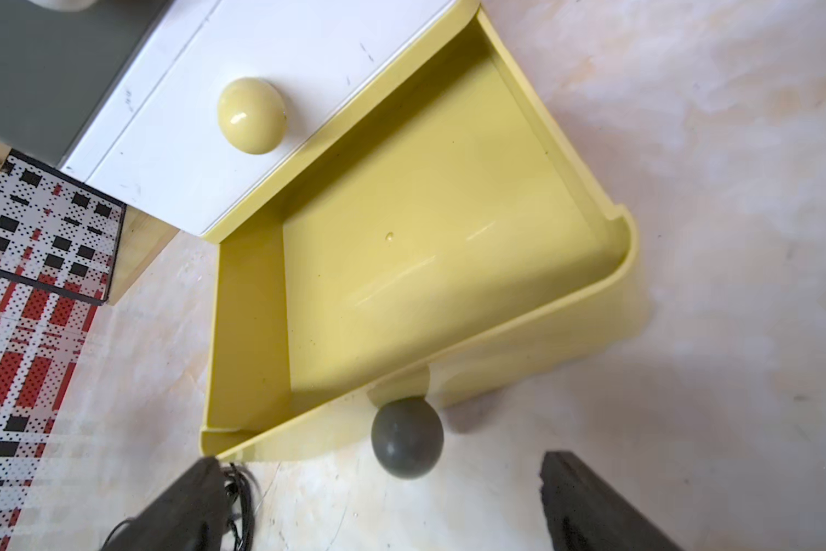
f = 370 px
Does the width of the yellow knob exceed 5 cm? -> no
How far back from the lens is the yellow knob? Roughly is fine. -> The yellow knob sits about 15 cm away.
